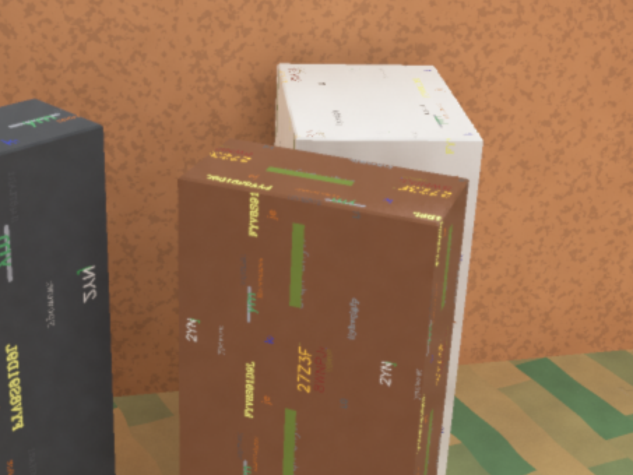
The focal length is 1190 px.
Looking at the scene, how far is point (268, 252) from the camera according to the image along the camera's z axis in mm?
384

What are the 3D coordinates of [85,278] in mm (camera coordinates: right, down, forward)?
(-84, 15, 430)

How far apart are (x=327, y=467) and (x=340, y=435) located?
15 millimetres

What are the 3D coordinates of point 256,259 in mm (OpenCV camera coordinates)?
(-20, 7, 386)

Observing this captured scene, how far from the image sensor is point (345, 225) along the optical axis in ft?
1.22

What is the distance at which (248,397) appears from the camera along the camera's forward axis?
409 mm

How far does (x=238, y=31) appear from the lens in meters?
0.51

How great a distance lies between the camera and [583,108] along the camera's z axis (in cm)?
56.7

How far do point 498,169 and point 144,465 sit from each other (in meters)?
0.22

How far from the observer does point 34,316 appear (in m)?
0.42

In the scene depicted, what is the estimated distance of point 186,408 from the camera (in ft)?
1.38

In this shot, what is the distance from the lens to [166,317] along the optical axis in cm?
56.0

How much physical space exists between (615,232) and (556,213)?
3.6cm
